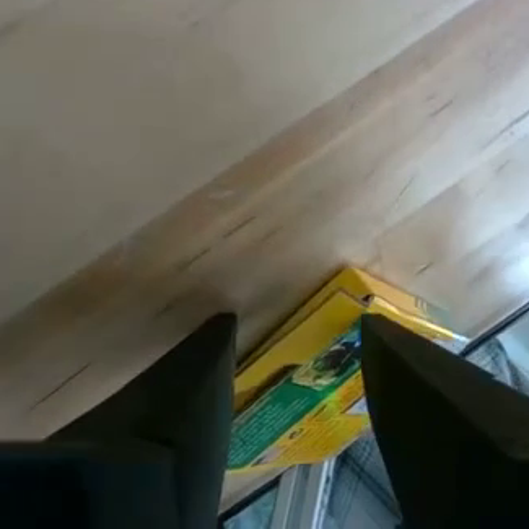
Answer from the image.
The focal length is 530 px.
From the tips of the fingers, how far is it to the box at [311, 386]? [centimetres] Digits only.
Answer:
3.7
